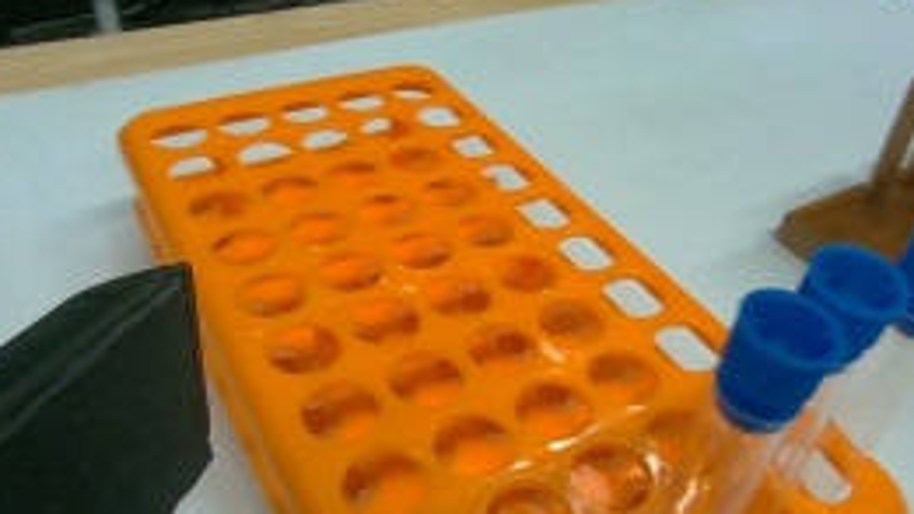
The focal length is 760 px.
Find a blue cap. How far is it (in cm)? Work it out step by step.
Location: (786, 344)
Edge pixels: (747, 431), (804, 300)
Size in pixels = √((804 - 747)² + (431 - 300)²) = 143 px
Real size ≈ 2.3 cm
Depth = focal length × real size / size in pixels = 760 × 2.3 / 143 = 12.2 cm
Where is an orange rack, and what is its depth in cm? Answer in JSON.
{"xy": [460, 354], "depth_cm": 19.5}
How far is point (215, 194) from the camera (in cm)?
23.7
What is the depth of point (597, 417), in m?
0.185
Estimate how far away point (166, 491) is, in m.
0.078
